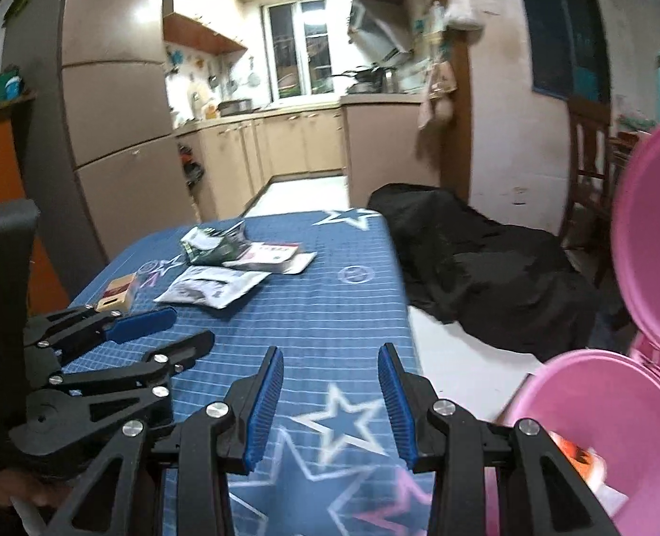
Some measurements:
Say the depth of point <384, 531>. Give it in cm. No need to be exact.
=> approximately 12 cm
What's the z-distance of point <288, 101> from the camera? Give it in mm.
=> approximately 2951 mm
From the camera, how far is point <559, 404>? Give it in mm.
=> approximately 192 mm
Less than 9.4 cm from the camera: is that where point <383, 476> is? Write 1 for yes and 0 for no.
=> 0
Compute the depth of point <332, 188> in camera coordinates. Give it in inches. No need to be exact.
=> approximately 101 in
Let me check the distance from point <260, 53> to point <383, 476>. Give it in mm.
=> approximately 3616 mm
